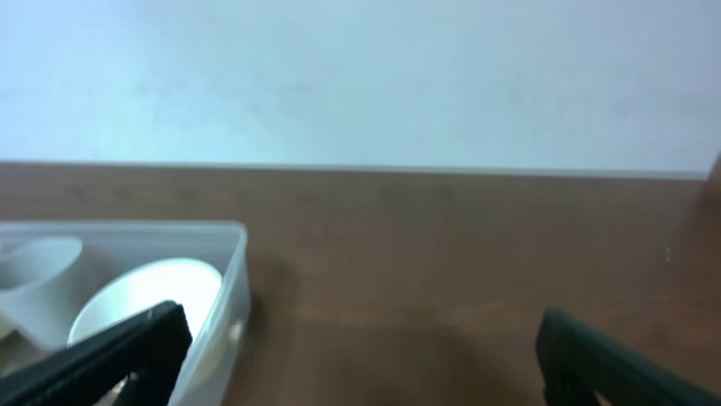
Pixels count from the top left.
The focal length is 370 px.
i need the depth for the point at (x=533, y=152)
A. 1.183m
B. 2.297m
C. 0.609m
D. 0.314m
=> C
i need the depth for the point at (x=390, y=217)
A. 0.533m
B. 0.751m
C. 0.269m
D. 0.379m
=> A
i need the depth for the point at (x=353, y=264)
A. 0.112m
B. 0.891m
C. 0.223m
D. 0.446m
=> D
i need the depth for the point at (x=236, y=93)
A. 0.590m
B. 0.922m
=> A
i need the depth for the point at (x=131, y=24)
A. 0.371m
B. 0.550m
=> B
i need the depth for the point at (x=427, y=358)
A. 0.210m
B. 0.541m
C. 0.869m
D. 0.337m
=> D
